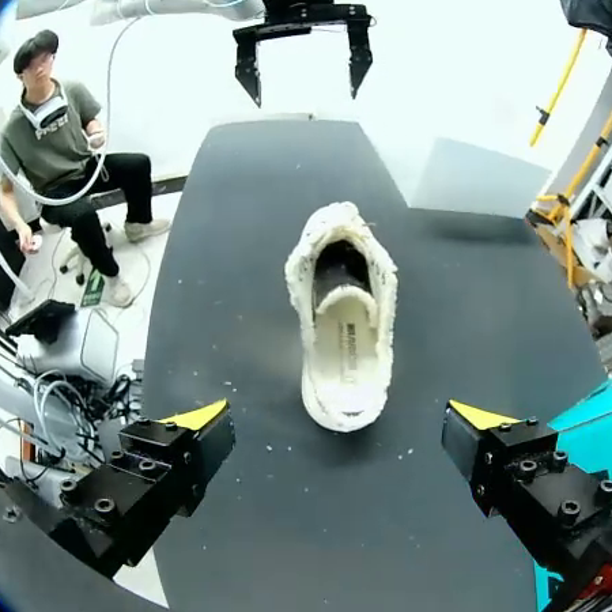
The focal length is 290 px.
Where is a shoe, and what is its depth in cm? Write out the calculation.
Pixel: (342, 275)
Endpoints: (301, 323), (395, 309)
Apparent size = √((395 - 301)² + (323 - 309)²) = 95 px
Real size ≈ 7.9 cm
Depth = focal length · real size / apparent size = 290 · 7.9 / 95 = 24.1 cm
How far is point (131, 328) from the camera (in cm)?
94.9
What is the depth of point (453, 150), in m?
0.362
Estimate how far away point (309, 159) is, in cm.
49.8
